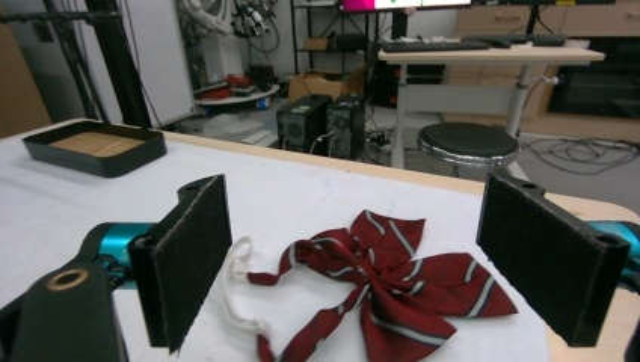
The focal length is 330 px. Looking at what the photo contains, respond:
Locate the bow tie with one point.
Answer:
(393, 279)

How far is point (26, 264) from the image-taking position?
0.919ft

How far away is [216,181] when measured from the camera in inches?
3.57

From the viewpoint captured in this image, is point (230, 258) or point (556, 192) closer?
point (230, 258)

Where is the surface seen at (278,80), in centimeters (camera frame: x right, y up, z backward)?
(-43.3, 105.2, -345.5)

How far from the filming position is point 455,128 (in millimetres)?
1166

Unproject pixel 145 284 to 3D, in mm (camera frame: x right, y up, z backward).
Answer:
(-33, -20, -62)

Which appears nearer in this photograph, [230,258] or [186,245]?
[186,245]

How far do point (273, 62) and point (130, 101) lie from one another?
2.418m

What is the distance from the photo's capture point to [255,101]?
10.246ft

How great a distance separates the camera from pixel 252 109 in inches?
121.16

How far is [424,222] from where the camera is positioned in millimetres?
295

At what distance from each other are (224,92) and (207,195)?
314.1 cm

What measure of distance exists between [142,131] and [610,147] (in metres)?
2.652

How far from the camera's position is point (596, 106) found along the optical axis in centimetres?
210.4

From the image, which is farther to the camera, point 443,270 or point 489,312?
point 443,270

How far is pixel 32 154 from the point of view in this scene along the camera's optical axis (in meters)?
0.479

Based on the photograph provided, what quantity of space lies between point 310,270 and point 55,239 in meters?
0.250
